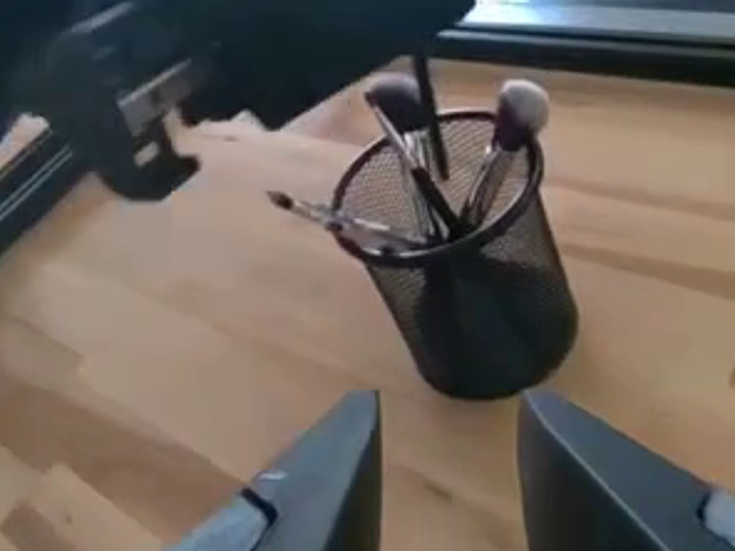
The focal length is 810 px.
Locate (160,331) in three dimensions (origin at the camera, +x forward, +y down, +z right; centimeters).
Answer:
(48.5, 3.3, -12.3)

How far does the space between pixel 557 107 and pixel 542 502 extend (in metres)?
0.42

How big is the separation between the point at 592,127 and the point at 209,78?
26.6 centimetres

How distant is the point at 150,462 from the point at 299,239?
0.520ft

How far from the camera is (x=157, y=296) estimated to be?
0.51m

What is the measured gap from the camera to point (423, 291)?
0.32 metres

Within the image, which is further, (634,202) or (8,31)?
(634,202)

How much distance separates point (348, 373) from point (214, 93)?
0.18 meters

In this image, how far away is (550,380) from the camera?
0.36 metres

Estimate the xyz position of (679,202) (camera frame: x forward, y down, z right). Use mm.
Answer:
(401, -36, 156)

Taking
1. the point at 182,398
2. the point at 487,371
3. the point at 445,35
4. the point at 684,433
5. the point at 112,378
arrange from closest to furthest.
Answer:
the point at 684,433 < the point at 487,371 < the point at 182,398 < the point at 112,378 < the point at 445,35

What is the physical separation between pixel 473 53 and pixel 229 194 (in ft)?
0.63

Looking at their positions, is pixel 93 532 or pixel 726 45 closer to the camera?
pixel 93 532

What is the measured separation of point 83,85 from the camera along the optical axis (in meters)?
0.24

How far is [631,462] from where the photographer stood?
0.08 meters

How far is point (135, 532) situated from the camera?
0.39 m

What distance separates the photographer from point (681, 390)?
1.084 feet

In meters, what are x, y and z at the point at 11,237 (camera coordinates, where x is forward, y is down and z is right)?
(0.622, -0.029, -0.272)

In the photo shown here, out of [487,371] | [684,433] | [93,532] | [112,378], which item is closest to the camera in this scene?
[684,433]

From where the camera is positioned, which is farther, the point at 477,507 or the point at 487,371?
the point at 487,371

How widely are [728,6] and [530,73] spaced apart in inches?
68.45

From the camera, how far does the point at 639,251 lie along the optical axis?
0.39 meters

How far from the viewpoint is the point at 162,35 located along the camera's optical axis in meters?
0.25
